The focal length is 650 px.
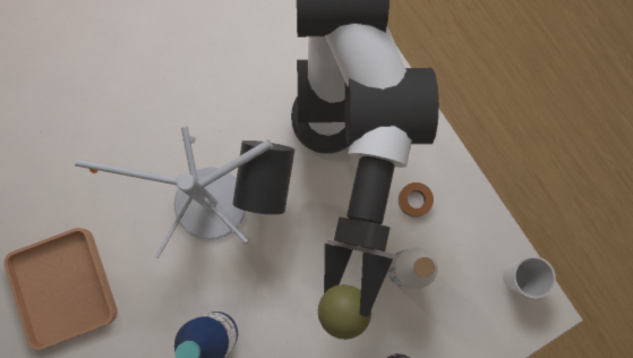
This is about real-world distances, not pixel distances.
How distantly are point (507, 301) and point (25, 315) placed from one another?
832 mm

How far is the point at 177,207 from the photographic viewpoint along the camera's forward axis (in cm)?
113.2

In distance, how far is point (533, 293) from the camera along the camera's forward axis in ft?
3.53

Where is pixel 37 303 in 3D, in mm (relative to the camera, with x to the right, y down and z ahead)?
(-485, 216, 1112)

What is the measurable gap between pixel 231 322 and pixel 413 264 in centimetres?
32.7

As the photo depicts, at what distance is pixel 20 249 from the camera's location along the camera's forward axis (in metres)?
1.10

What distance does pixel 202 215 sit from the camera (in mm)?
1132

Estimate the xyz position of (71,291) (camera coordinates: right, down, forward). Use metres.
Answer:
(-0.427, 0.197, 1.116)

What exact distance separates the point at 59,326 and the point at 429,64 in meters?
1.27

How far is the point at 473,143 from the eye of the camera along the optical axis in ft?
6.18

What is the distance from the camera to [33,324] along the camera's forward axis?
110.6 cm

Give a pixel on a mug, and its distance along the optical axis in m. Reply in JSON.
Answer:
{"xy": [264, 179], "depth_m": 0.946}

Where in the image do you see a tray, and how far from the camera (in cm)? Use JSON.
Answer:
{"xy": [60, 288], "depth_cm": 111.6}

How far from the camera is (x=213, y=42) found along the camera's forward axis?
3.917ft

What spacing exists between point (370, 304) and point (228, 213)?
1.403 feet

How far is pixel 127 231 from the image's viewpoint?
1.14 meters
